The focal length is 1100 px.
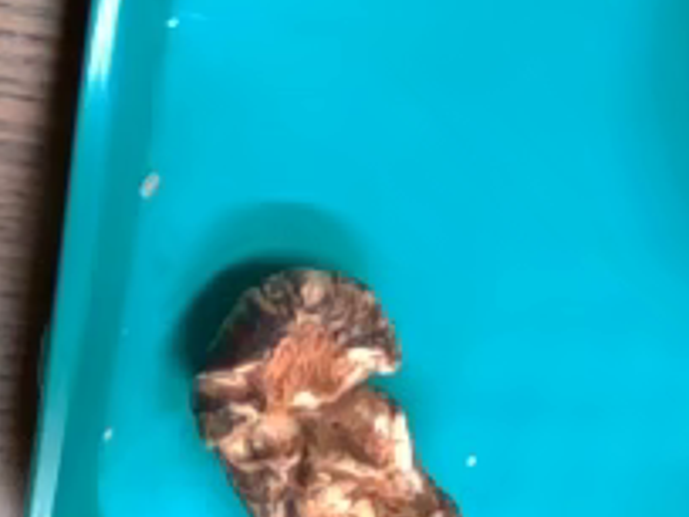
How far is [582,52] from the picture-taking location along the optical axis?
20.7 cm

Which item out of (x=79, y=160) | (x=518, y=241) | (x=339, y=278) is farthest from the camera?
(x=518, y=241)

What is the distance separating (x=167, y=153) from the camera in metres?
0.18

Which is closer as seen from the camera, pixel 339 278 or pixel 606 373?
pixel 339 278

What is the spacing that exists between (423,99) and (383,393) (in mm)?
52

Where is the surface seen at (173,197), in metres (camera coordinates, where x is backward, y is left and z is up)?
(-0.182, 0.029, 0.010)

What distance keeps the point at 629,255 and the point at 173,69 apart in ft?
0.33

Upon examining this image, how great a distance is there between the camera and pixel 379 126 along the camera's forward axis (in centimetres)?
19.4

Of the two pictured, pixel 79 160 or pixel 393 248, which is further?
pixel 393 248

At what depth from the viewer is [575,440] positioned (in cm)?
23.6

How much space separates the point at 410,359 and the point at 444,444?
0.02 meters

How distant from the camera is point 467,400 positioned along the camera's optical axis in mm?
221

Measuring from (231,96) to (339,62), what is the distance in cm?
2.0

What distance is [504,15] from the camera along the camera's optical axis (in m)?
0.20

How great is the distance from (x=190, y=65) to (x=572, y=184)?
0.260 ft

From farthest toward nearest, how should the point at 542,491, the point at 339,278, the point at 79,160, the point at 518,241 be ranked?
the point at 542,491 → the point at 518,241 → the point at 339,278 → the point at 79,160

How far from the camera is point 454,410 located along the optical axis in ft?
0.72

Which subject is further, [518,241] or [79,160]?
[518,241]

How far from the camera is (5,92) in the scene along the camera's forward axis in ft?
0.54

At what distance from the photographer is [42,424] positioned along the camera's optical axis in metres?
0.17

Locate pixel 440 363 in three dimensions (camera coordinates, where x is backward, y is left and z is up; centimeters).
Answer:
(-21.6, -1.7, -2.0)

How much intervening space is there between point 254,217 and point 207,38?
0.03 m

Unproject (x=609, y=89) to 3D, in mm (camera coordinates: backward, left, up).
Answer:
(-212, -48, 31)
